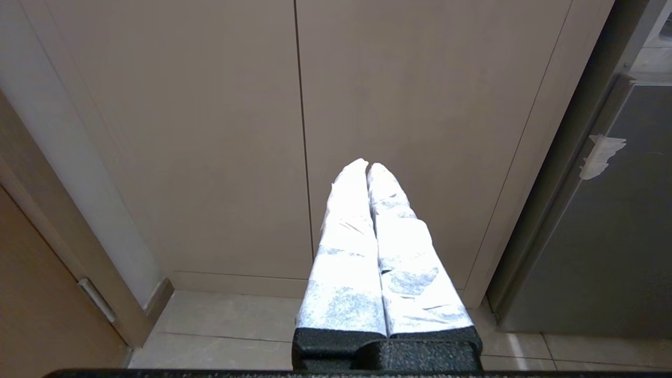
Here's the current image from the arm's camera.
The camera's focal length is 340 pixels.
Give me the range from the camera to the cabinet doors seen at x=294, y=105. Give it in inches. 25.2 inches
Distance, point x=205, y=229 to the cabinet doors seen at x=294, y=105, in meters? 0.428 meters
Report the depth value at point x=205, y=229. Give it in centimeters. 86.7 centimeters
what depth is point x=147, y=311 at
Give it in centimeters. 93.7 centimeters
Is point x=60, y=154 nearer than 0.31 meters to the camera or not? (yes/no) no
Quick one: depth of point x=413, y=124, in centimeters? 64.1 centimeters
